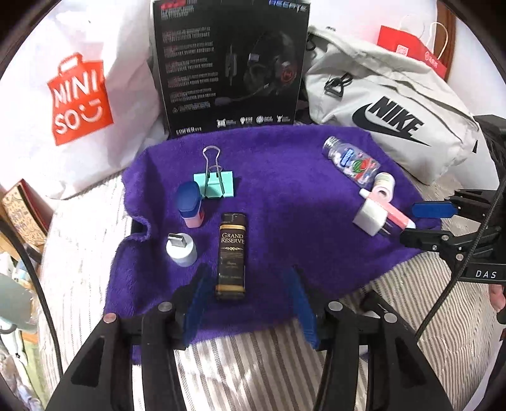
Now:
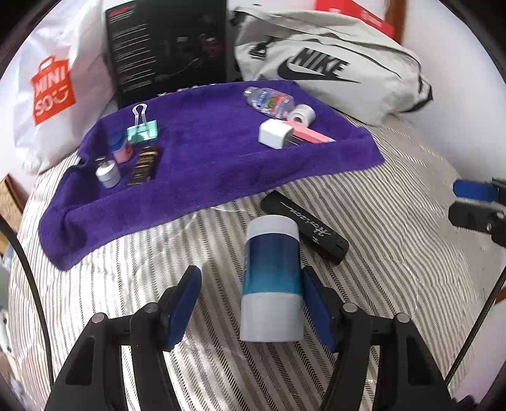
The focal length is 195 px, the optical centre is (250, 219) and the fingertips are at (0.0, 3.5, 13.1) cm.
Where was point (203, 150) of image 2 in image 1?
[298, 229]
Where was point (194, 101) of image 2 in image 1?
[268, 144]
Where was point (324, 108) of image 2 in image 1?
[401, 177]
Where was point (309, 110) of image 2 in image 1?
[392, 181]
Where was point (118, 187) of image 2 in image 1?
[197, 268]
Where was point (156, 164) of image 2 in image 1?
[246, 243]
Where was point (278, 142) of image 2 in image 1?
[375, 230]
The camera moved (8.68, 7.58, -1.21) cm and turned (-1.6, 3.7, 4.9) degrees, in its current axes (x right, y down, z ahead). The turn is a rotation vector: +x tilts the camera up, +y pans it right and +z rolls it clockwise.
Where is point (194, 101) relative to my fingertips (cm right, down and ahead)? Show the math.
In image 1: (268, 144)
Lens distortion: too large to triangulate
Depth by eye: about 25.3 cm
Right of the camera: about -8.7 cm
Down from the camera: about -18.3 cm
Offset = (right, down, depth) - fingertips = (-8.7, -18.3, 25.3) - (0.0, 3.5, 13.1) = (-8.7, -21.8, 12.2) cm
Would the fingertips close on that exact spot? no
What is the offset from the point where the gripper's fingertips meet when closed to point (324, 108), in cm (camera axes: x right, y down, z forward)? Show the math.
In image 1: (401, 177)
Lens distortion: too large to triangulate
Depth by eye: about 22.4 cm
Right of the camera: about 10.4 cm
Down from the camera: about -15.4 cm
Offset = (right, down, depth) - fingertips = (10.4, -15.4, 22.4) - (0.0, 3.5, 13.1) = (10.4, -18.9, 9.3) cm
Would the fingertips close on that exact spot? no
